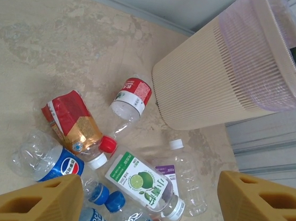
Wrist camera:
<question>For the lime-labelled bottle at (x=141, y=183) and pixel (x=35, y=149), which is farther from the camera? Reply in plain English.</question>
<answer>The lime-labelled bottle at (x=141, y=183) lies farther out.</answer>
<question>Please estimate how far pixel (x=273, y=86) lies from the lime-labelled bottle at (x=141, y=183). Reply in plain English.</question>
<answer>Looks like 27.2 centimeters.</answer>
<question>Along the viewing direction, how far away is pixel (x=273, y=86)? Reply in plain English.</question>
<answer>Maybe 33.5 centimeters.</answer>
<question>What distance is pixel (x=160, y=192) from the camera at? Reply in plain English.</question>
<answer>Looks like 35.5 centimeters.</answer>
